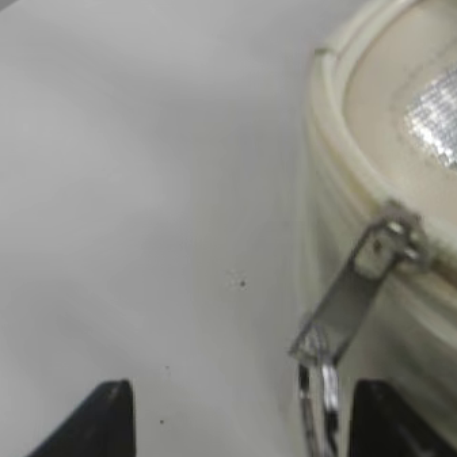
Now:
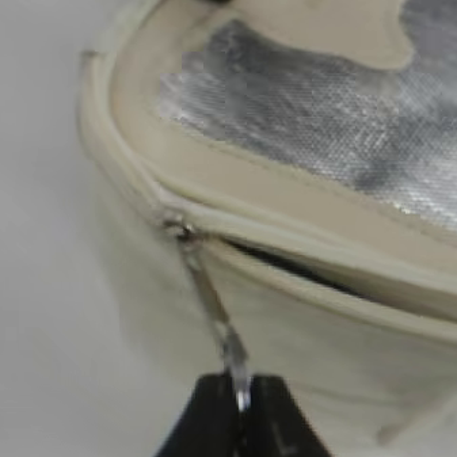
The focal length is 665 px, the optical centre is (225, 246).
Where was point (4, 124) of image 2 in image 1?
[147, 234]
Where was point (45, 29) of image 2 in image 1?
[183, 120]
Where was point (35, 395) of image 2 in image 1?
out of view
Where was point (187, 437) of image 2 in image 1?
on the gripper
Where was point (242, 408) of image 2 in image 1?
on the gripper
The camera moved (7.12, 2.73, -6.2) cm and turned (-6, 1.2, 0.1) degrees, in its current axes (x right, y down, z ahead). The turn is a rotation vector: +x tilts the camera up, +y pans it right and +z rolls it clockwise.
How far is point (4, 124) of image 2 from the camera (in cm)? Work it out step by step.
Match in image 1: (147, 234)
Lens distortion: small
With the camera's turn undone = (147, 234) rotated by (6, -1.2, -0.1) degrees = (132, 164)
Parallax in x = 132 - 4 = 128 px
Pixels from centre = 132 - 225 = -93 px
Depth = (focal length · move right - pixels from centre · move ahead) / parallax = (665 · 7.12 - (-93) · (-6.2)) / 128 = (4734.8 - 576.6) / 128 = 4158.2 / 128 = 32.5 cm
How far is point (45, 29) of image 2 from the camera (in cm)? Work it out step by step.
Match in image 1: (183, 120)
Lens distortion: small
With the camera's turn undone = (183, 120) rotated by (6, -1.2, -0.1) degrees = (167, 46)
Parallax in x = 167 - 45 = 122 px
Pixels from centre = 167 - 225 = -58 px
Depth = (focal length · move right - pixels from centre · move ahead) / parallax = (665 · 7.12 - (-58) · (-6.2)) / 122 = (4734.8 - 359.6) / 122 = 4375.2 / 122 = 35.9 cm
